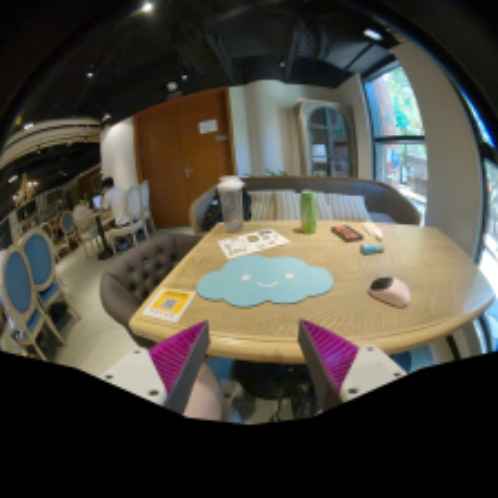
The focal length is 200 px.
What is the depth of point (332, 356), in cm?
9.2
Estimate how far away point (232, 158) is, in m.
2.960
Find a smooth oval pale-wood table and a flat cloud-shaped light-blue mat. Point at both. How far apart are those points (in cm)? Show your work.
Smooth oval pale-wood table: pixel (334, 312), depth ≈ 33.0 cm
Flat cloud-shaped light-blue mat: pixel (265, 281), depth ≈ 44.9 cm
Difference across the image ≈ 13.2 cm
Depth difference = 44.9 - 33.0 = 11.9 cm
Distance = √(difference across the image² + depth difference²) = √(13.2² + 11.9²) = 17.8 cm
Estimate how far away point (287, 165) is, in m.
2.847
